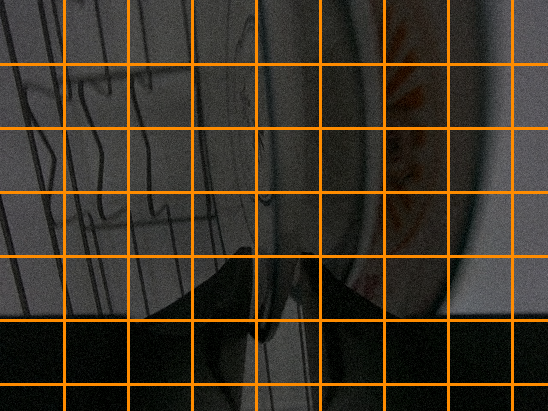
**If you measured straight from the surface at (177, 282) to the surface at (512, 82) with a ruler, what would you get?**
310 mm

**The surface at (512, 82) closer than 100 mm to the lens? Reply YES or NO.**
NO

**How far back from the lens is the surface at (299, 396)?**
300 mm

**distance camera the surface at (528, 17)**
246 mm

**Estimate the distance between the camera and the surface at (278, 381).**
298 mm

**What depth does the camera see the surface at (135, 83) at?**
260 mm

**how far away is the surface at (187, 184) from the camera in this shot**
272 mm

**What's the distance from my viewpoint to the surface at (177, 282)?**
286 mm

